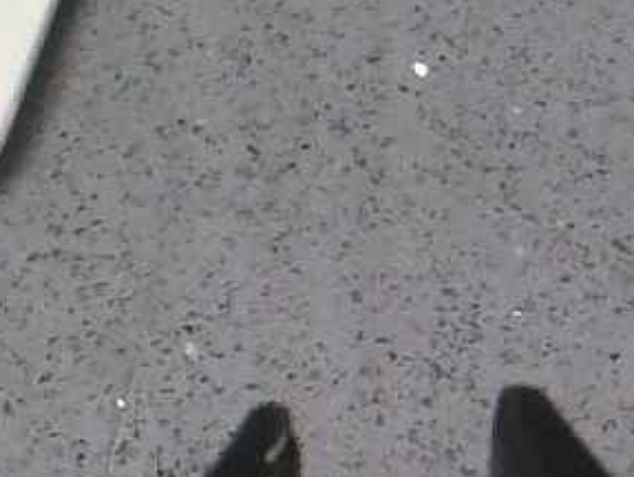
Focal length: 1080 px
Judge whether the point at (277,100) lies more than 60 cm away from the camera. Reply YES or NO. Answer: NO
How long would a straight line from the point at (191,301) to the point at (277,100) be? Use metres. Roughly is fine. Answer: Approximately 0.07 m.
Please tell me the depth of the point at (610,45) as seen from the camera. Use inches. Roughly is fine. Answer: Estimated at 13 in.
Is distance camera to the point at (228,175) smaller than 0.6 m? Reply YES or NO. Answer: YES
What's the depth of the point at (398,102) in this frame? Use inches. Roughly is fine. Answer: It's roughly 13 in from the lens.
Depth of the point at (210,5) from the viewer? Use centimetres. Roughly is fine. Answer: Looks like 34 cm.
